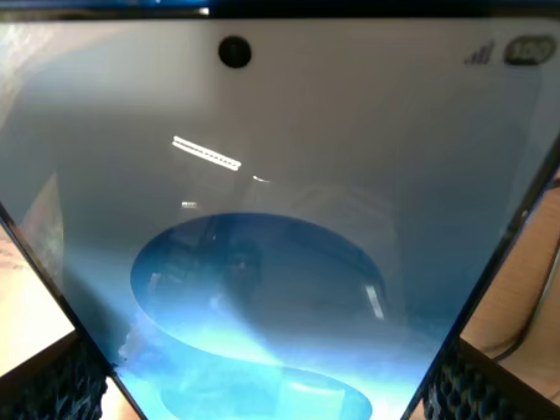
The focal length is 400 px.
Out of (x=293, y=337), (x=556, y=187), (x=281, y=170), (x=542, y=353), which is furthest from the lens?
(x=542, y=353)

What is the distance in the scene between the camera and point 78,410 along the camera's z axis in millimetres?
81

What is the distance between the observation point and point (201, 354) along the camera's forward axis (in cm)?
8.6

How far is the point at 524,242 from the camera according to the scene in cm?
31.2

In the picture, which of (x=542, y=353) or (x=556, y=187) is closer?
(x=556, y=187)

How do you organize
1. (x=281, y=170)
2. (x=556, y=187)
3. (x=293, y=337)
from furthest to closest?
(x=556, y=187) → (x=293, y=337) → (x=281, y=170)

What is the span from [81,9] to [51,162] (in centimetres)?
2.3

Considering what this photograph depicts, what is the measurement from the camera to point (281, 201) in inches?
2.45

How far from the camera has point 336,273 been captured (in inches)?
2.77

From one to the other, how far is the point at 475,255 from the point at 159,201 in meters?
0.052

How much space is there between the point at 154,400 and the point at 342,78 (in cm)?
8.9

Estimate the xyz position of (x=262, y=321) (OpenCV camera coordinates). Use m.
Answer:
(-0.004, 0.022, 0.079)

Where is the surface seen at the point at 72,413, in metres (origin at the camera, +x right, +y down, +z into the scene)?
(-0.042, 0.041, 0.080)

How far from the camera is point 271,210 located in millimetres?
63

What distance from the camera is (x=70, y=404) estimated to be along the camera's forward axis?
0.078 metres

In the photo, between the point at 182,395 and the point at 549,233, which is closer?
the point at 182,395

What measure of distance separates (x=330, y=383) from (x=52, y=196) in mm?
69

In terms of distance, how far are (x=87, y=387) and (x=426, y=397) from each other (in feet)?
0.246

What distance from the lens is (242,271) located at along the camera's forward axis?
0.233 feet

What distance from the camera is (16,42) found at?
4.9 centimetres

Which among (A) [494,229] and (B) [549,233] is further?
(B) [549,233]

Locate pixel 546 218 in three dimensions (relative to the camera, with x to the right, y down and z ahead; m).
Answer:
(0.200, 0.007, 0.305)
